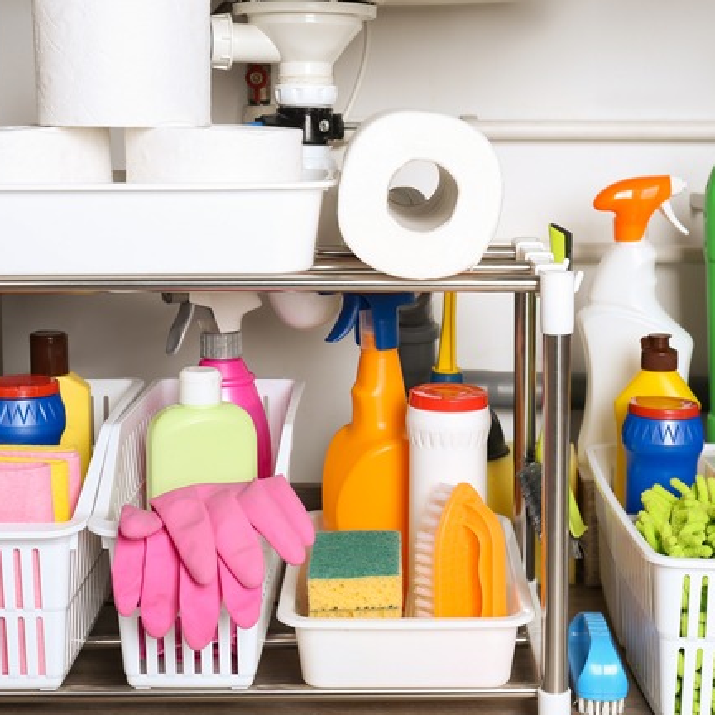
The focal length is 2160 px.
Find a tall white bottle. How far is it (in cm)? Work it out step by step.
Position in the image: (624, 302)
Edges: (601, 441), (647, 176)
Size in the image = √((647 − 601)² + (441 − 176)²) = 269 px
Actual size ≈ 21.7 cm
Depth = focal length × actual size ÷ size in the image = 2160 × 21.7 ÷ 269 = 174.2 cm
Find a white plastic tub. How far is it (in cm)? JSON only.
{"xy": [115, 229], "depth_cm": 141.4}
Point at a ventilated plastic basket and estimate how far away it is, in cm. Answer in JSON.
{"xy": [10, 575], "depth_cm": 143.8}
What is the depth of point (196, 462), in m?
1.483
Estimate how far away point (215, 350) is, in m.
1.611
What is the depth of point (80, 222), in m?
1.412
